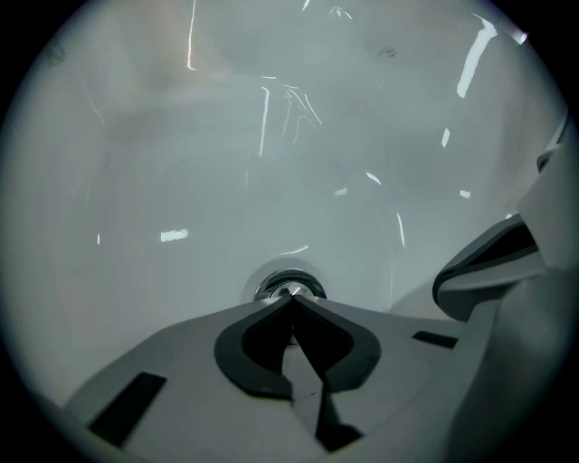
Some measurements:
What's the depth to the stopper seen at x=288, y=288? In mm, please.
115mm.
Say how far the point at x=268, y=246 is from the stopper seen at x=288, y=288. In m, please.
0.041m.
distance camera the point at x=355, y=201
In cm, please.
17.6cm.
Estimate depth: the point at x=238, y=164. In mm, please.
147mm.
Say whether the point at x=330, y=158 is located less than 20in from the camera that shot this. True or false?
True.
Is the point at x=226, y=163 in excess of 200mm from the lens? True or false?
False.
